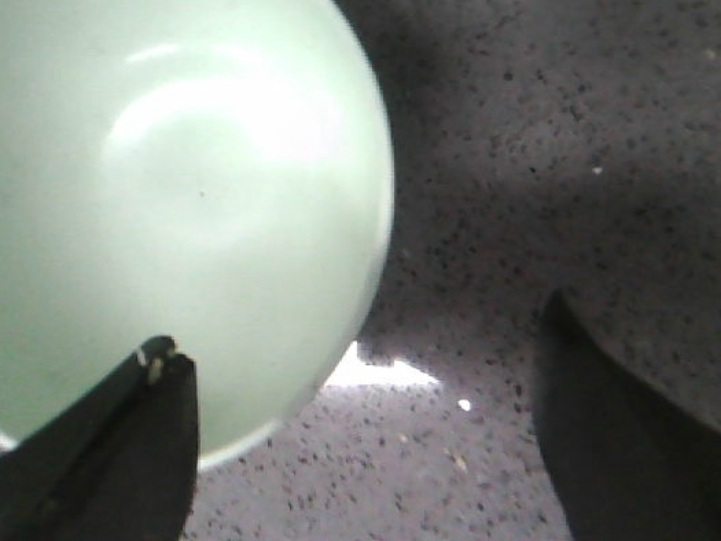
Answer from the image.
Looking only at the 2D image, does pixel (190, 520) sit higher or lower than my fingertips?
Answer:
Lower
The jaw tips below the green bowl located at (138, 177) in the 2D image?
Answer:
Yes
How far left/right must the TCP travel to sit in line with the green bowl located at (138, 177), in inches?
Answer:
Left 2.7in
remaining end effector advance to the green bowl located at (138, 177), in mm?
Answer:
105mm
